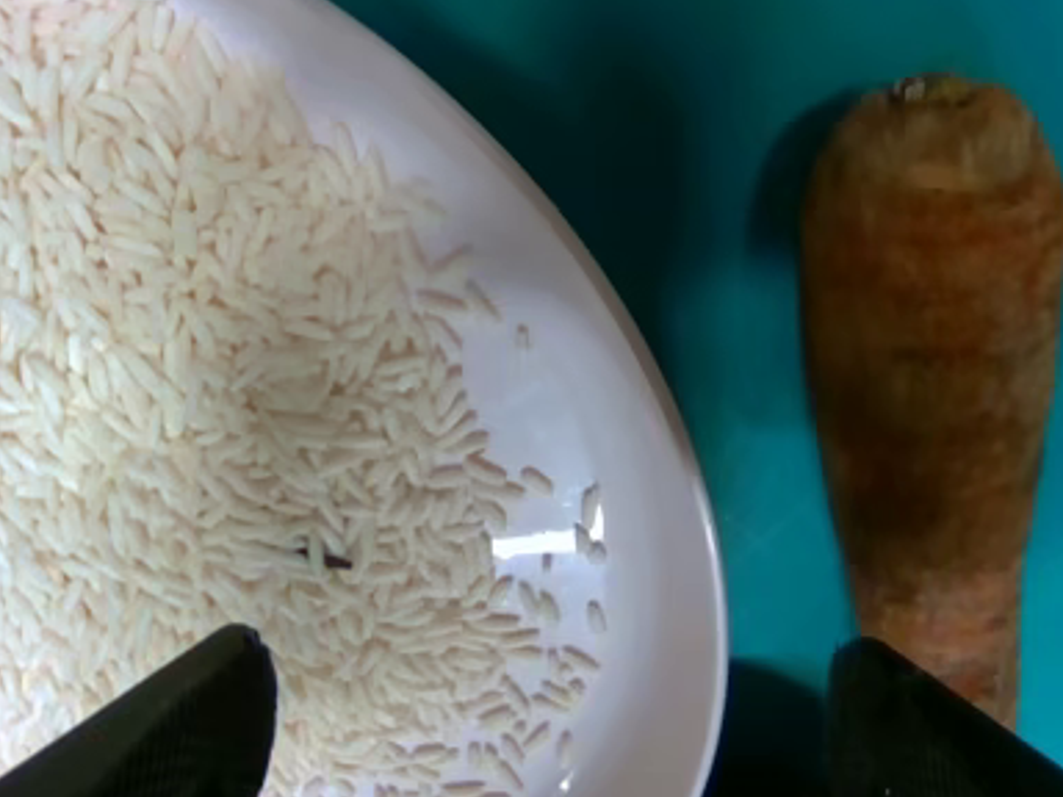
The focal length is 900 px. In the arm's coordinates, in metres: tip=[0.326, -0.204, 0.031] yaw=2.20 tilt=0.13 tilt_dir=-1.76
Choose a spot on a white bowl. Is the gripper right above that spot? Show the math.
White bowl: at (571, 399)
Where the gripper would land: (564, 539)
Offset right in the picture: about 0.000 m
Offset up in the picture: about 0.021 m
Picture right, in the arm's axes = (cos(yaw), sin(yaw)) = (cos(2.20), sin(2.20)) = (-0.589, 0.808)
Picture up, in the arm's axes = (-sin(yaw), cos(yaw)) = (-0.808, -0.589)
Move = offset right * picture right + offset up * picture up = 0.000 * (-0.589, 0.808) + 0.021 * (-0.808, -0.589) = (-0.017, -0.012) m
Goal = tip + move = (0.326, -0.204) + (-0.017, -0.012) = (0.309, -0.216) m
Length of the move = sqrt((-0.017)^2 + (-0.012)^2) = 0.021 m
Lined up (within 0.02 m)? 0.021 >= 0.02, so no
